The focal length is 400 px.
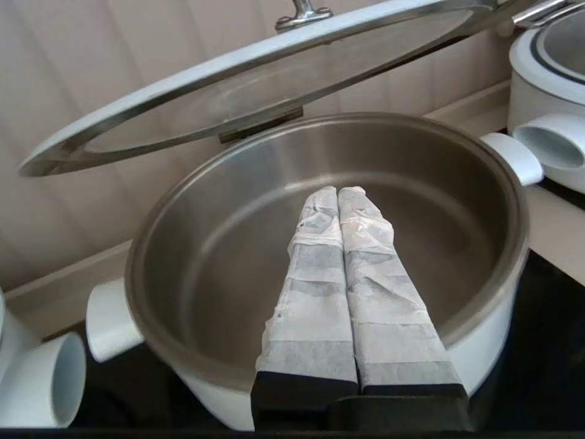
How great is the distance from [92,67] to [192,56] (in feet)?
0.326

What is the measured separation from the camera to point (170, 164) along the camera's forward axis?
19.02 inches

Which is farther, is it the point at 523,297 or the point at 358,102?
the point at 358,102

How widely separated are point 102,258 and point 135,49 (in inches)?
9.90

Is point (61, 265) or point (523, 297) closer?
point (523, 297)

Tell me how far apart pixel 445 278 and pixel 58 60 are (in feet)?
1.389

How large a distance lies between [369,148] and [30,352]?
1.183 feet

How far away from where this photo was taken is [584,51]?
0.464 meters

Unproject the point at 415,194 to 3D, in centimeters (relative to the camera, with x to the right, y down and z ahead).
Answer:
(12.9, -2.6, 41.0)

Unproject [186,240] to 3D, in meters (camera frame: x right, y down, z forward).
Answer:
(-0.106, 0.021, 0.398)

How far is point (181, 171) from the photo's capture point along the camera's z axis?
49.3 centimetres

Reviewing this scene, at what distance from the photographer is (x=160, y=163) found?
47.9 centimetres

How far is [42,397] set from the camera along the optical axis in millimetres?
266

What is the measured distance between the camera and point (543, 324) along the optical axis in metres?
0.319

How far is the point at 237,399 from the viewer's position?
0.216 metres

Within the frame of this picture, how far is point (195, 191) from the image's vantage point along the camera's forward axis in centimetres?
41.0
